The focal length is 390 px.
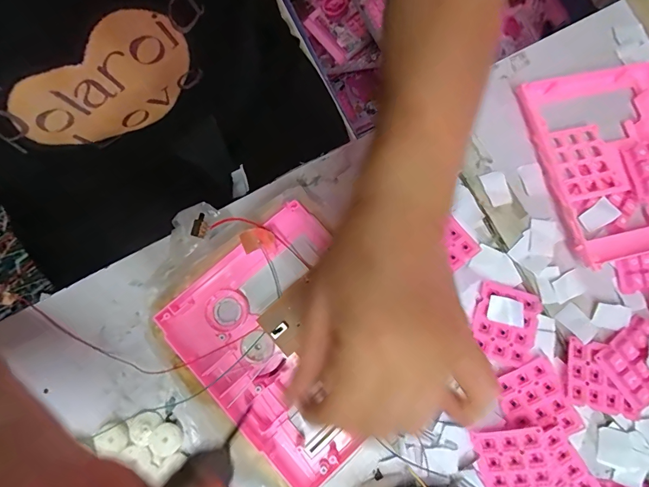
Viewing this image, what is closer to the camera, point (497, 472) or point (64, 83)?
point (64, 83)

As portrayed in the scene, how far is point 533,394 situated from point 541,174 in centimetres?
18.0

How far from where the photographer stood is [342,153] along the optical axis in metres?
0.339

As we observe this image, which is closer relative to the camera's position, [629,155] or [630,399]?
[630,399]

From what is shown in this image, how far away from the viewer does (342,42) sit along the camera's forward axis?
0.702m

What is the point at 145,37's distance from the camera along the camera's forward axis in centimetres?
22.2

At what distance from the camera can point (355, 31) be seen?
0.708 meters

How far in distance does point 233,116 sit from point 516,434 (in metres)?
0.369

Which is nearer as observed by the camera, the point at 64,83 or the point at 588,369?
the point at 64,83

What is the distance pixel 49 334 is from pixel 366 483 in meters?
0.275

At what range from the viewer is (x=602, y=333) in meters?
0.296

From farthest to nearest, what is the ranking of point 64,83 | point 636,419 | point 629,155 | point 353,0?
1. point 353,0
2. point 629,155
3. point 636,419
4. point 64,83

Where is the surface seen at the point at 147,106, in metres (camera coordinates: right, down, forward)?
(-0.115, -0.089, 0.264)

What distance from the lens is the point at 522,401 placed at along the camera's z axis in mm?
293

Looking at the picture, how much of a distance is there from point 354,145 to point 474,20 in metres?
0.134

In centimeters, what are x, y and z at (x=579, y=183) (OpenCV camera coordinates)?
(21.3, -5.0, 31.0)

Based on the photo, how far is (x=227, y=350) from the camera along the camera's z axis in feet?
0.947

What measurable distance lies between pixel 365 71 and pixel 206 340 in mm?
631

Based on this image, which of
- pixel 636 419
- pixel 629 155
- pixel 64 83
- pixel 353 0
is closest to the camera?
pixel 64 83

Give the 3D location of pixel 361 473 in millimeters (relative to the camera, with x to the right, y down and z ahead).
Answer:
(30, 178, 300)

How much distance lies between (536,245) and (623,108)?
15.7 cm

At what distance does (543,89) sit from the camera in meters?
0.319

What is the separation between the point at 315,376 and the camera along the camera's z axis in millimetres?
191
